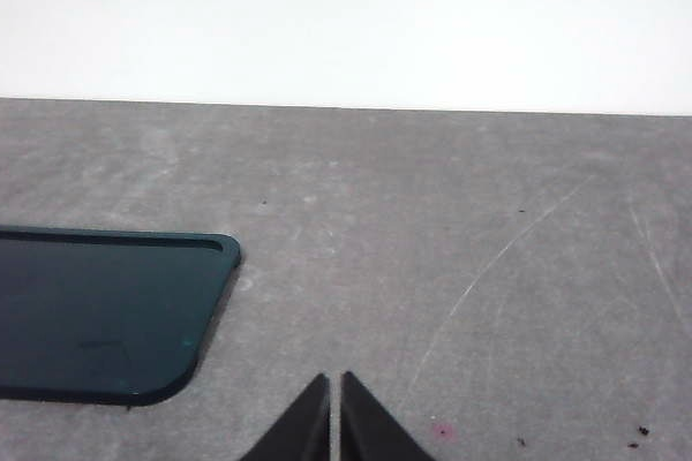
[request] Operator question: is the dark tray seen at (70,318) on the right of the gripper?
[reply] No
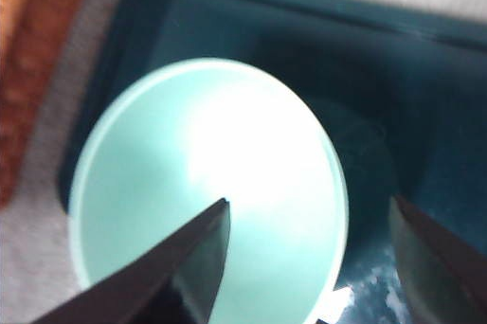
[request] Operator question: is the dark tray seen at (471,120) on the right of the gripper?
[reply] Yes
